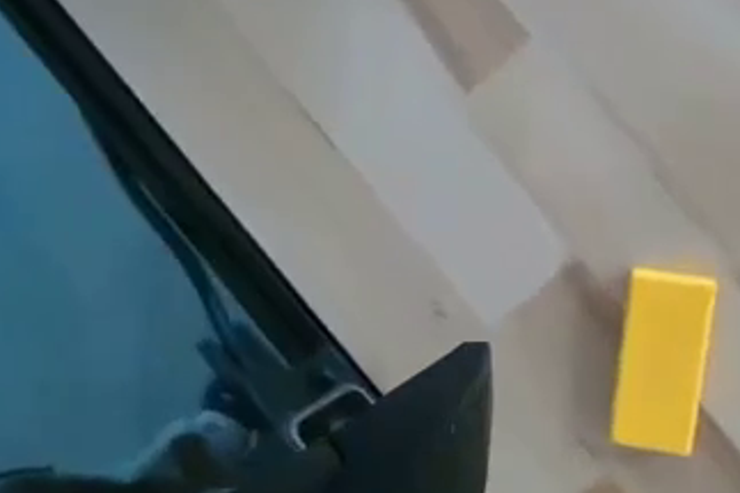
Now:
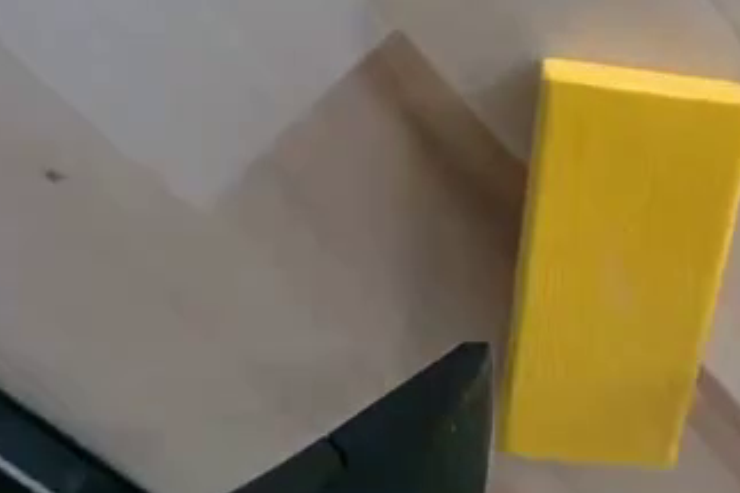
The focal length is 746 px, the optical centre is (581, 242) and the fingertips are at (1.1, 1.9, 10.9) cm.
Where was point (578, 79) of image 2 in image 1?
[645, 275]
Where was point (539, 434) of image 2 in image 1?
[626, 428]
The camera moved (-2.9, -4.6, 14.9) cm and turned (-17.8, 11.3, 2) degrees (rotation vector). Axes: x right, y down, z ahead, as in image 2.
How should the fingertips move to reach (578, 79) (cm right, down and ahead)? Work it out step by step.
Match in image 1: (645, 275)
Lens distortion: small
Corrected for the turn = (645, 275) rotated by (17.8, -11.3, -2) degrees = (493, 38)
Parallax in x = 493 − 578 = -85 px
Pixels from centre = 493 − 581 = -88 px
Depth = (focal length × move right − pixels from centre × move ahead) / parallax = (746 × (-2.9) − (-88) × 14.9) / (-85) = (-2163.4 − (-1311.2)) / (-85) = -852.2 / (-85) = 10.0 cm
Right of the camera = (x − centre x) × depth / focal length = (578 − 581) × 10.0 / 746 = 0.0 cm
Down from the camera = (y − centre y) × depth / focal length = (79 − 242) × 10.0 / 746 = -2.2 cm
From the fingertips = (right, down, depth) − fingertips = (0.0, -2.2, 10.0) − (1.1, 1.9, 10.9) = (-1.1, -4.1, -0.9) cm
If I closed now, would that point be between the fingertips? no
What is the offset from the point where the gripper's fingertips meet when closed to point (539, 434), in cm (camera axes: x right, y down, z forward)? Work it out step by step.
Match in image 1: (626, 428)
Lens distortion: small
Corrected for the turn = (626, 428) rotated by (17.8, -11.3, -2) degrees = (480, 193)
Parallax in y = 193 − 434 = -241 px
Pixels from centre = 193 − 242 = -49 px
Depth = (focal length × move down − pixels from centre × move ahead) / parallax = (746 × (-4.6) − (-49) × 14.9) / (-241) = (-3431.6 − (-730.1)) / (-241) = -2701.5 / (-241) = 11.2 cm
Right of the camera = (x − centre x) × depth / focal length = (539 − 581) × 11.2 / 746 = -0.6 cm
Down from the camera = (y − centre y) × depth / focal length = (434 − 242) × 11.2 / 746 = 2.9 cm
From the fingertips = (right, down, depth) − fingertips = (-0.6, 2.9, 11.2) − (1.1, 1.9, 10.9) = (-1.7, 1.0, 0.3) cm
If I closed now, would that point be between the fingertips? maybe
